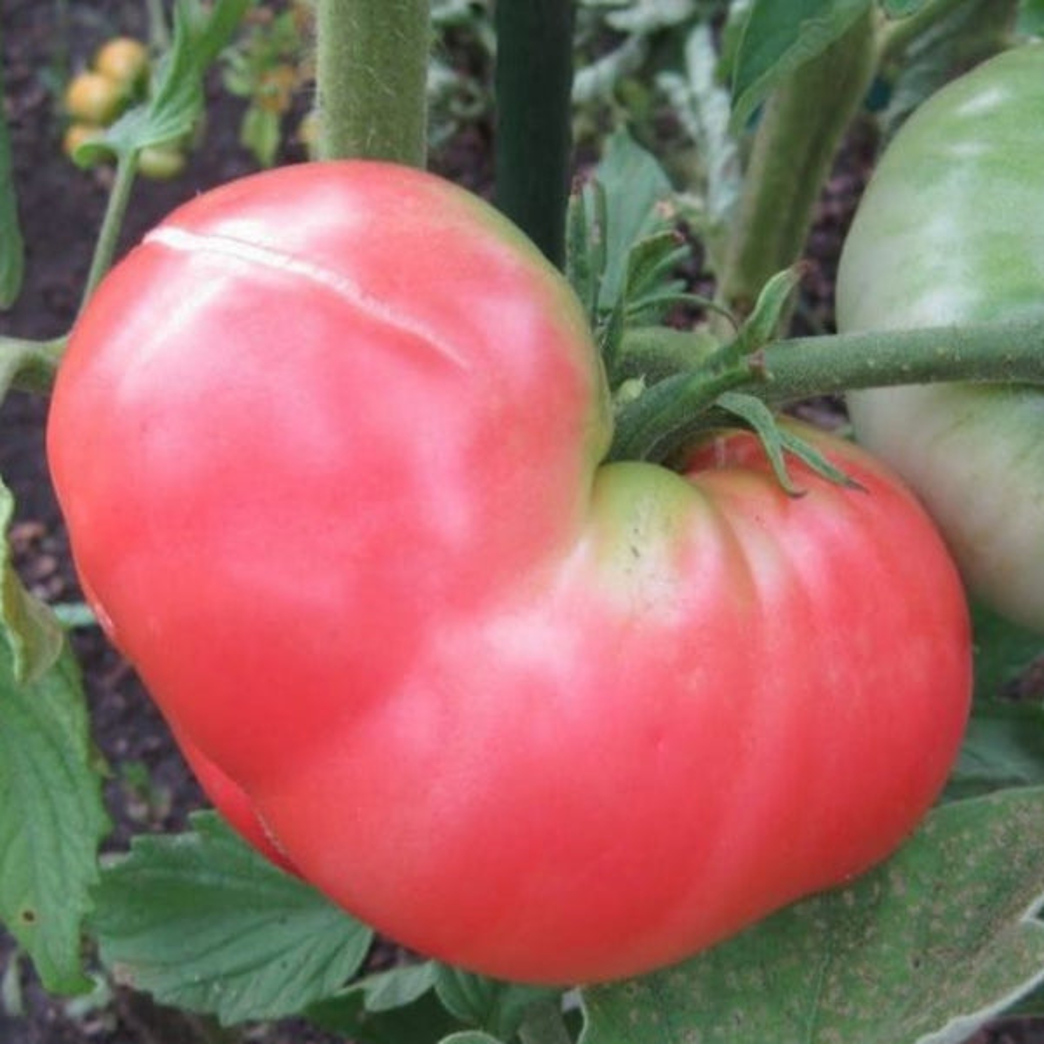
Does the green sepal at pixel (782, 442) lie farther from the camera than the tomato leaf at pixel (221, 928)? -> no
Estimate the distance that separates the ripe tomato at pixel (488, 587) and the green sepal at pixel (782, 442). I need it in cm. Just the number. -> 5.1
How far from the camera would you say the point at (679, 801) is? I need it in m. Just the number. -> 0.361
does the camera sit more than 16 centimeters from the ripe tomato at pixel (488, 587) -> yes
